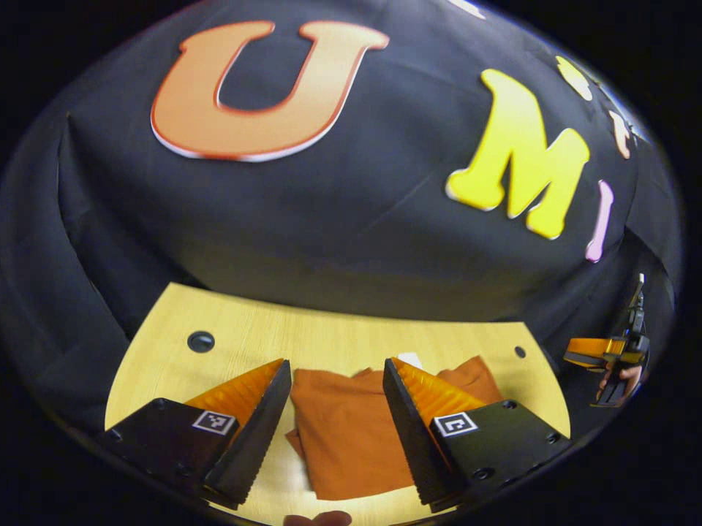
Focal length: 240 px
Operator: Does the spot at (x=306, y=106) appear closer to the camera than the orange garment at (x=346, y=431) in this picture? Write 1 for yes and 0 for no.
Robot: 1
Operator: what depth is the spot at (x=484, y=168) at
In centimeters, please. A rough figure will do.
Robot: 28 cm from the camera.
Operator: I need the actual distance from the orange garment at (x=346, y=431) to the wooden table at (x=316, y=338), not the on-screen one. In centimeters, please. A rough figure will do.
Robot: Roughly 23 cm in a straight line.
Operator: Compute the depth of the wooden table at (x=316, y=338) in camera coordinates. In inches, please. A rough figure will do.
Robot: 18 in.
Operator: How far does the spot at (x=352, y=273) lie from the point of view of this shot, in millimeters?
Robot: The depth is 389 mm.
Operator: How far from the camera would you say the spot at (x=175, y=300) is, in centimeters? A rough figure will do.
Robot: The camera is 41 cm from the spot at (x=175, y=300).
